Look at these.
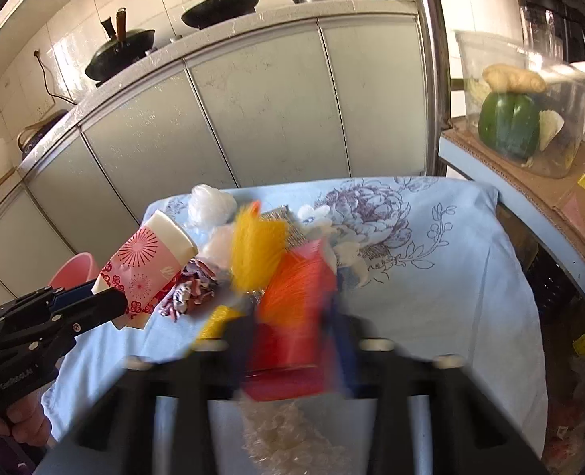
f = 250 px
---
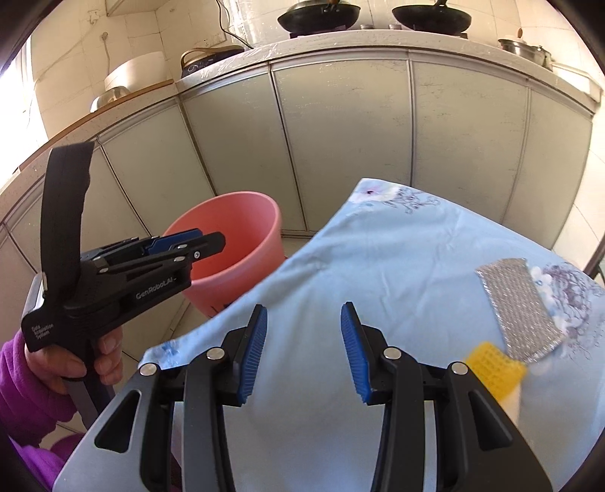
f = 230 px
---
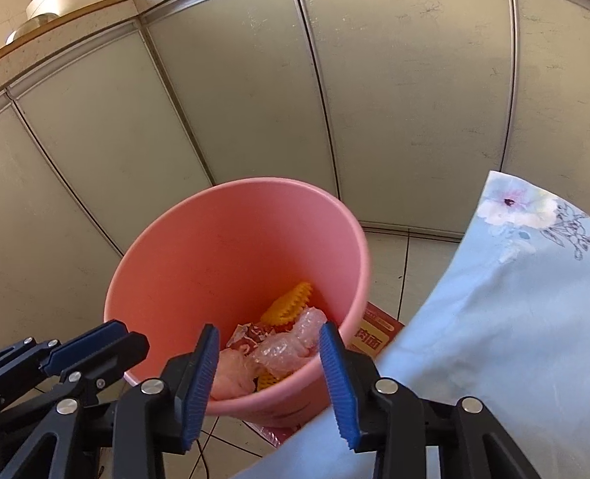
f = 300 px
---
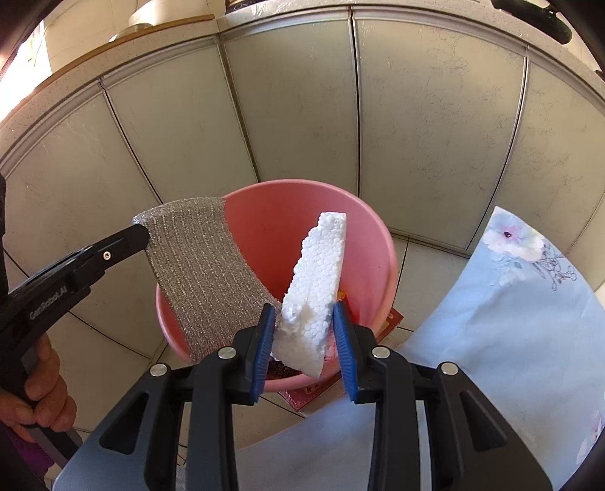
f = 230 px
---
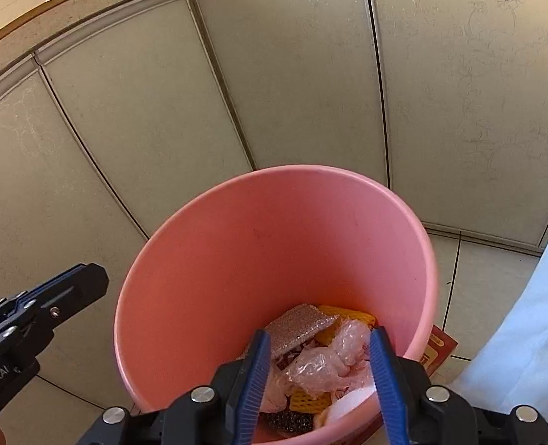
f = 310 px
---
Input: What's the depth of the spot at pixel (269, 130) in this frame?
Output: ~73.9 cm
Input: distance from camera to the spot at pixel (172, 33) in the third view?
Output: ~51.6 cm
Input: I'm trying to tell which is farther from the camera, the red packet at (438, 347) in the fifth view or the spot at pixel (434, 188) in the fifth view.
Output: the spot at pixel (434, 188) in the fifth view
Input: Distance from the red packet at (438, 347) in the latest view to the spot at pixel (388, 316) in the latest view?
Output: ~13.1 cm
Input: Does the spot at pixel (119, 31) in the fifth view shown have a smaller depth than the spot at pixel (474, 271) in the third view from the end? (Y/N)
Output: N
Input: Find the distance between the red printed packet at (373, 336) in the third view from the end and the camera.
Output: ~39.9 cm
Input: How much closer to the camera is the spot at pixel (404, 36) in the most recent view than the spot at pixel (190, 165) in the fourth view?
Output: 11.7 cm
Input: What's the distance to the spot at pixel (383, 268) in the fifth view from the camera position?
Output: ~24.2 cm
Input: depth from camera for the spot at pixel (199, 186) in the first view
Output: ~29.4 cm
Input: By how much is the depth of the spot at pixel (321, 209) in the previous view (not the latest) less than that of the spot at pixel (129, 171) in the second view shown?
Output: 25.8 cm
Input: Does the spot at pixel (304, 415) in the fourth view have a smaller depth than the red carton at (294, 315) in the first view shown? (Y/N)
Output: N
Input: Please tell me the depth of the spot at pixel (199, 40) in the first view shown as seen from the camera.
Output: ~46.1 cm
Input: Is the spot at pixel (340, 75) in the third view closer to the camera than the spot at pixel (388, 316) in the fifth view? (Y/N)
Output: N
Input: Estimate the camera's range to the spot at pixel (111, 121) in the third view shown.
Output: ~50.4 cm
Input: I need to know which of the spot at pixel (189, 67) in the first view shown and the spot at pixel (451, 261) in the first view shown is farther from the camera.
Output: the spot at pixel (189, 67) in the first view shown
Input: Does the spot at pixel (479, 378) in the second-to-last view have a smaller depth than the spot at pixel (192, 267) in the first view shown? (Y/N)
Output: Y
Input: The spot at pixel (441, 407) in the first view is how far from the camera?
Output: ~5.1 cm
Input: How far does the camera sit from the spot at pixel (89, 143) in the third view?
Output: ~46.2 cm
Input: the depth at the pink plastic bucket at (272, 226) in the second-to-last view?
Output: ~30.7 cm
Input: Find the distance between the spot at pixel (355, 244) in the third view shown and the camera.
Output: ~21.7 cm
